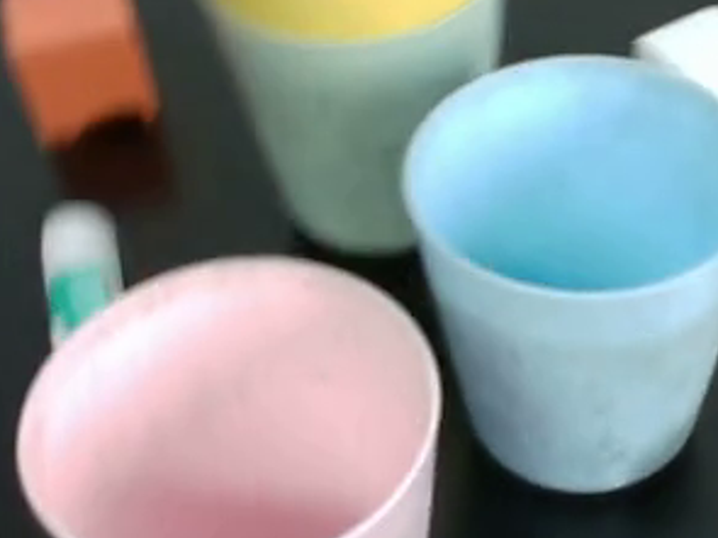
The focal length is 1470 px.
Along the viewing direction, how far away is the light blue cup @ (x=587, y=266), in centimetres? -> approximately 38.2 centimetres
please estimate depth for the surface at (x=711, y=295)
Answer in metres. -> approximately 0.305 metres
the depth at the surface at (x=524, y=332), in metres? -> approximately 0.308 metres
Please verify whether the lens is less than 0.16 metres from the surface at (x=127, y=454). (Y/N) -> N
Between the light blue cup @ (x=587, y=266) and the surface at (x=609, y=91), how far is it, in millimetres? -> approximately 53 millimetres
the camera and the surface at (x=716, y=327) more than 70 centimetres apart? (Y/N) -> N
